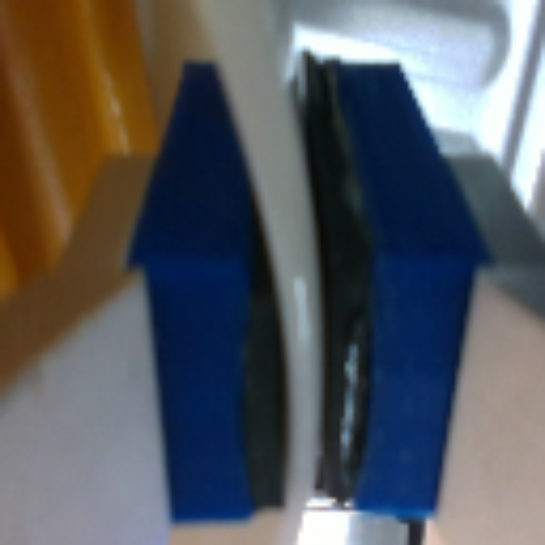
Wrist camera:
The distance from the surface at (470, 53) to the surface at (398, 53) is 3 cm.
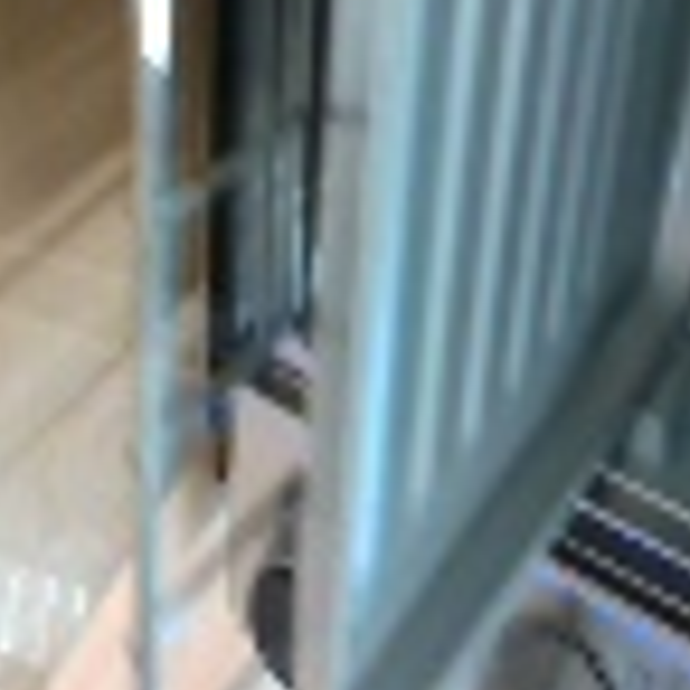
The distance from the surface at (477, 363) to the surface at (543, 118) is 4 cm.
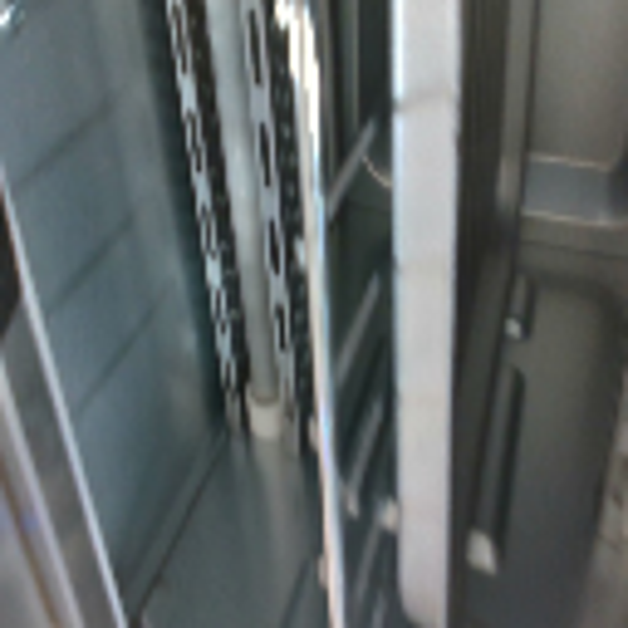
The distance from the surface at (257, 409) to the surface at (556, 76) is 18 cm.
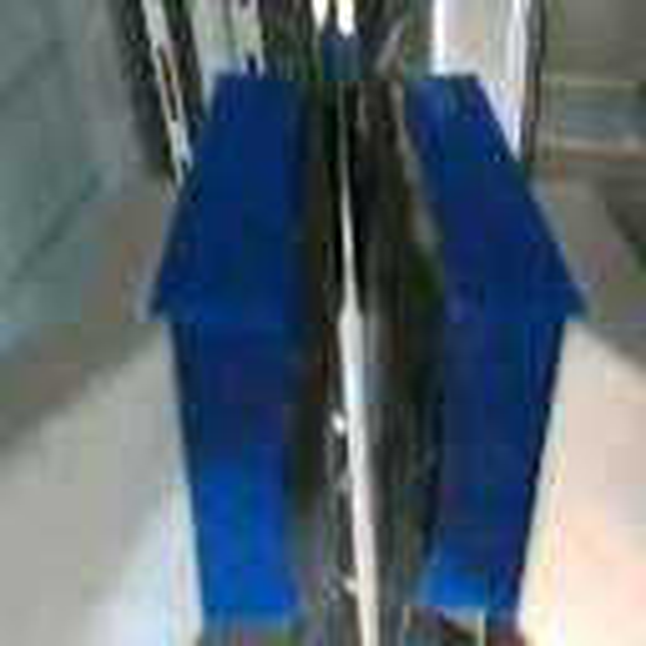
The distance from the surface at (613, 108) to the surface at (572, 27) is 3 cm.
